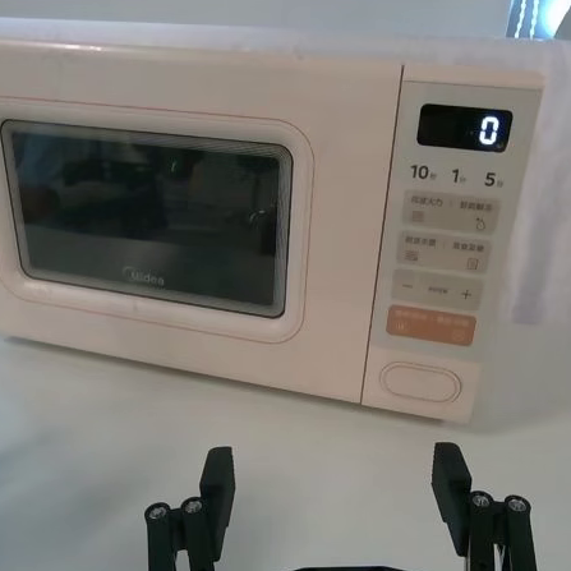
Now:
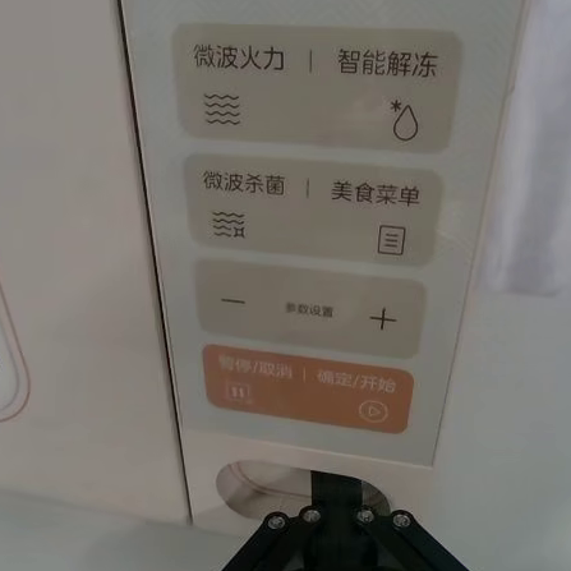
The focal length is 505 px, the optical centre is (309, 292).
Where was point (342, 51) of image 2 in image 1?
[462, 201]
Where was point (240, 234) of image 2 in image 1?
[415, 259]
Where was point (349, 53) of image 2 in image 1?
[464, 202]
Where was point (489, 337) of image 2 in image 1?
[502, 344]
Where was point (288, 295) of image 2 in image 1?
[430, 284]
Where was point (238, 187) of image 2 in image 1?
[418, 242]
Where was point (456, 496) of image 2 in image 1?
[486, 410]
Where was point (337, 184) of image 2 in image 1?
[455, 243]
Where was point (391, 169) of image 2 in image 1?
[474, 239]
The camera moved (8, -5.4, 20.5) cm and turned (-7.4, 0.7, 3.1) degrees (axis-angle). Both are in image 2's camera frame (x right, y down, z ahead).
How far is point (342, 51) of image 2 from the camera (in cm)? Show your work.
Same point in image 1: (462, 201)
Lens distortion: small
Without the rotation = (462, 201) rotated by (7.4, -0.7, -3.1) degrees = (453, 124)
Disparity in x = 453 - 342 = 111 px
Pixels from centre = 453 - 309 = 144 px
Depth = (focal length · move right - pixels from centre · move ahead) / disparity = (505 · 8 - 144 · 20.5) / 111 = (4040 - 2952) / 111 = 1088 / 111 = 9.8 cm
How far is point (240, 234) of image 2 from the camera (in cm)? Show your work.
Same point in image 1: (415, 259)
Lens distortion: small
Without the rotation = (415, 259) rotated by (7.4, -0.7, -3.1) degrees = (407, 187)
Disparity in x = 407 - 240 = 167 px
Pixels from centre = 407 - 309 = 98 px
Depth = (focal length · move right - pixels from centre · move ahead) / disparity = (505 · 8 - 98 · 20.5) / 167 = (4040 - 2009) / 167 = 2031 / 167 = 12.2 cm
